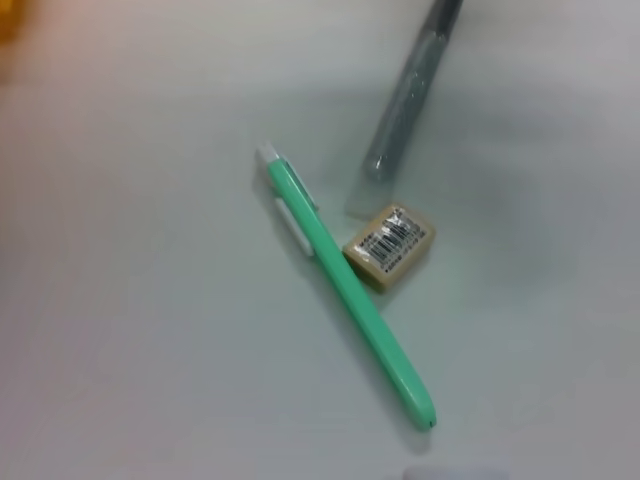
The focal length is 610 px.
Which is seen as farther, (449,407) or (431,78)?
(431,78)

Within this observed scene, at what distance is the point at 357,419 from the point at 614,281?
116 mm

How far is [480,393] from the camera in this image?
0.22m

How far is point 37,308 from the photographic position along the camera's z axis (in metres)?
0.23

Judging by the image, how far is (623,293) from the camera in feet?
0.79

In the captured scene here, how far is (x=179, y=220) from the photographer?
0.25 meters

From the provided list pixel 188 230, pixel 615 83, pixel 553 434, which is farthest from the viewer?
pixel 615 83

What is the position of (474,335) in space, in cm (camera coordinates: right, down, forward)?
(6.1, 3.5, 23.1)

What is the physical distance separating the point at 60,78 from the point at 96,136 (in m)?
0.04

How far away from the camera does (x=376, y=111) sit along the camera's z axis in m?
0.28

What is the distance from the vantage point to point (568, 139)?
27.1 cm

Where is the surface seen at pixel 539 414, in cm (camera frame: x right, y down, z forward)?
(8.0, 6.1, 21.8)

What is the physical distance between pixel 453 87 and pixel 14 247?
0.20m

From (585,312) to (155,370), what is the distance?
16.4 centimetres

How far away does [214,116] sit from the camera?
274mm

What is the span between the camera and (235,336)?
230mm

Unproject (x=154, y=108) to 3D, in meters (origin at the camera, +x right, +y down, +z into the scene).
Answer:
(-0.072, -0.060, 0.276)

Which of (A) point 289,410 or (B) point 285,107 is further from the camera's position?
(B) point 285,107

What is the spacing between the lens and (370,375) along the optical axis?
0.22 m

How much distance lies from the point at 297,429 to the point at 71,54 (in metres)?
0.20

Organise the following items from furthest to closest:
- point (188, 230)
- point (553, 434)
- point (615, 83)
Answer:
point (615, 83), point (188, 230), point (553, 434)

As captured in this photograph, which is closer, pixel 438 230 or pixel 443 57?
pixel 438 230

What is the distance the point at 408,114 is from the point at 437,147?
0.02 metres
